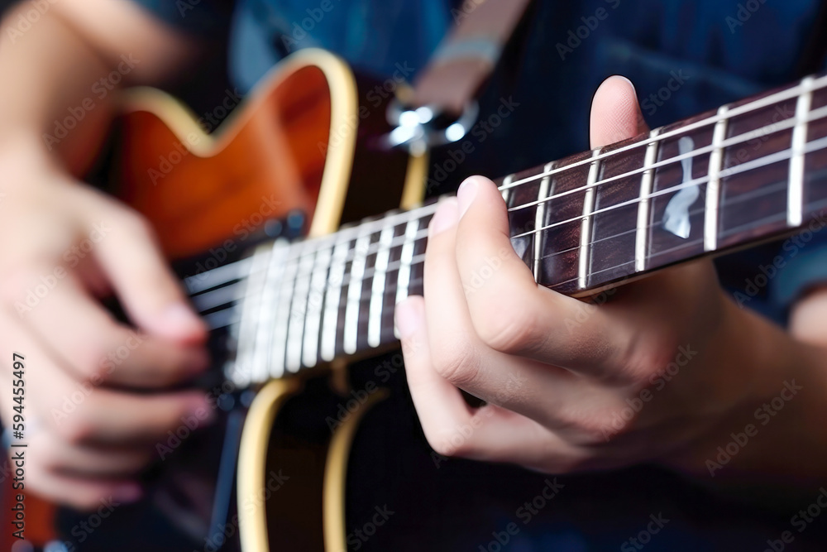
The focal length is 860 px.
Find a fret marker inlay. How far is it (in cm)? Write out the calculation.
Pixel: (683, 196)
Edge pixels: (677, 236), (690, 137)
Size in pixels = √((690 − 677)² + (236 − 137)²) = 100 px
Physical size ≈ 3.3 cm
Depth = focal length × physical size ÷ size in pixels = 860 × 3.3 ÷ 100 = 28.4 cm
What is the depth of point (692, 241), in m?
0.28
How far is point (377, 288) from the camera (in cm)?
39.9
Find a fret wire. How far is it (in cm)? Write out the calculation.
Pixel: (799, 155)
Edge pixels: (792, 226), (807, 77)
Size in pixels = √((807 − 792)² + (226 − 77)²) = 150 px
Physical size ≈ 4.6 cm
Depth = focal length × physical size ÷ size in pixels = 860 × 4.6 ÷ 150 = 26.4 cm
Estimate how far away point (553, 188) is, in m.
0.33
